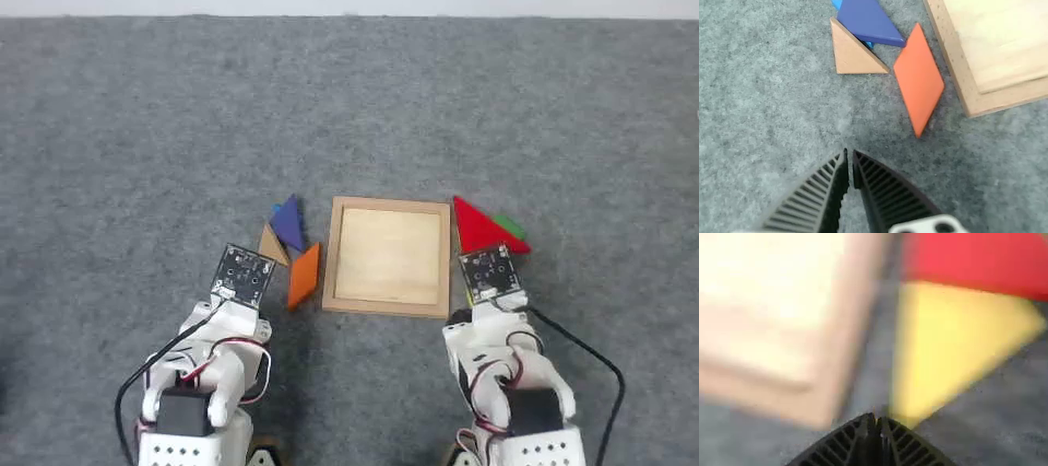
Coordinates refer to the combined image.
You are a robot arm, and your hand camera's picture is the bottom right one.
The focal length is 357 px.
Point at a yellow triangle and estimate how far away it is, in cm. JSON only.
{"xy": [949, 345], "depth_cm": 15.4}
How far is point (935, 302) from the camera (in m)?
0.158
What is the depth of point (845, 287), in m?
0.158
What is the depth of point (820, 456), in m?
0.102
